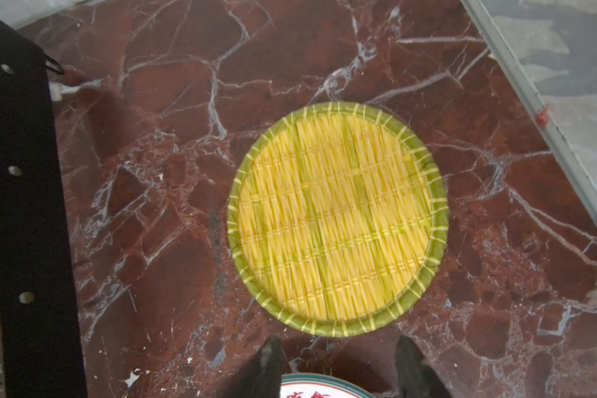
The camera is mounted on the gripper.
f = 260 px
Operator: How far is the yellow plate located at x=337, y=217 beyond where the jaws currently end, along the gripper axis, in cm? A rough figure will do. Answer in JSON.
Robot: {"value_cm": 14}
Operator: Would the tool's pointing direction hit within 5 centimetres of the yellow plate located at x=337, y=217? Answer in JSON.
Robot: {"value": true}
